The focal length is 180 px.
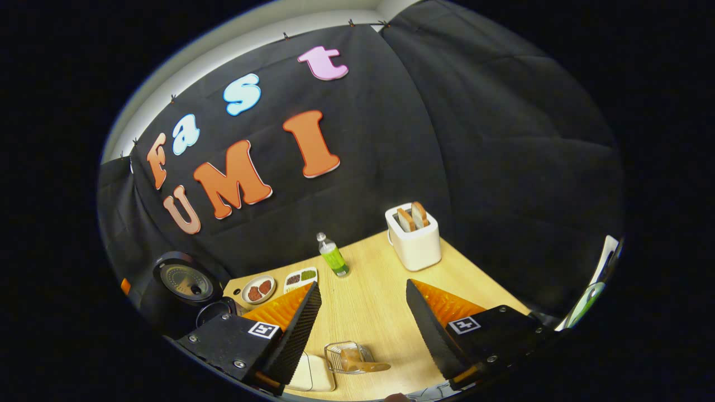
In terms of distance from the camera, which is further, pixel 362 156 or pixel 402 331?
pixel 362 156

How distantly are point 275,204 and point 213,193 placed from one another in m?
0.348

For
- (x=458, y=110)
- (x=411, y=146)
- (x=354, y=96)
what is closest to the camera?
(x=458, y=110)

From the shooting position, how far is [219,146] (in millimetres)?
592

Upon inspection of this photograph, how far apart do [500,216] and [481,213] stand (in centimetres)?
10.7

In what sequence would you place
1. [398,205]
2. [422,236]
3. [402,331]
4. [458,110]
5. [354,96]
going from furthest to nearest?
[398,205] > [354,96] > [458,110] > [422,236] > [402,331]

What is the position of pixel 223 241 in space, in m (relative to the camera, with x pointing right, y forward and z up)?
(-0.731, 0.747, -0.223)

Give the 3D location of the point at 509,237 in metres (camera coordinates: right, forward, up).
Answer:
(0.684, 0.584, -0.164)

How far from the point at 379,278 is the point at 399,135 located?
65.9 cm

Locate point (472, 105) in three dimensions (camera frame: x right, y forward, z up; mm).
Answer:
(448, 487, 442)

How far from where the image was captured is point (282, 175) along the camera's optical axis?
0.704 meters

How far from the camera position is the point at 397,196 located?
2.686ft

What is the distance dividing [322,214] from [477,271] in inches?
26.02

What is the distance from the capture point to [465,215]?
0.801m

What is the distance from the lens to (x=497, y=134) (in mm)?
468

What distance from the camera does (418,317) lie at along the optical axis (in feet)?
0.334

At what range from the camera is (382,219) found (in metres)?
0.849

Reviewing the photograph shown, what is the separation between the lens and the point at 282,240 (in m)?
0.803

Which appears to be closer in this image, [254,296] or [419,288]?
[419,288]

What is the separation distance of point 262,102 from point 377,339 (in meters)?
1.025

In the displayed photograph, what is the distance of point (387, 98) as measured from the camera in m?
0.653

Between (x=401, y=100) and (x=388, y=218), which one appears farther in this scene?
(x=401, y=100)

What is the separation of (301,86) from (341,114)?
0.798ft
